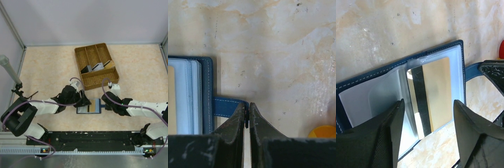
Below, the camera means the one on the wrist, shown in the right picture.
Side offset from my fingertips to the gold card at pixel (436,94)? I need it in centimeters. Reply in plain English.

About 0.9 centimeters to the right, I think.

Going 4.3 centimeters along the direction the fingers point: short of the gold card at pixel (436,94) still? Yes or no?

No.

